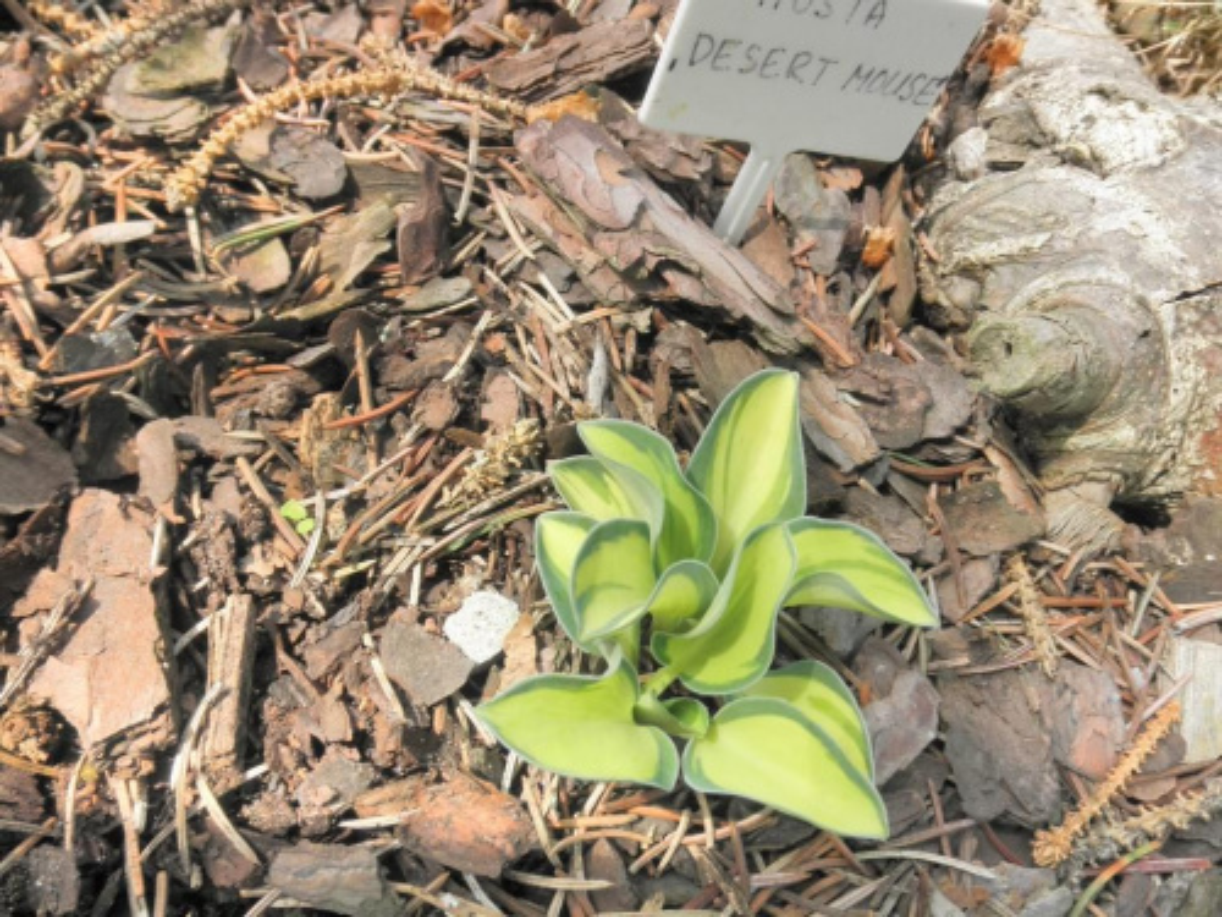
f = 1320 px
the hosta plant aperture needed (cm): 9.4
real length of the twig at (x=1103, y=791) (cm): 4.8
farther of the twig at (x=1103, y=791) and the variegated hosta leaf at (x=785, y=769): twig
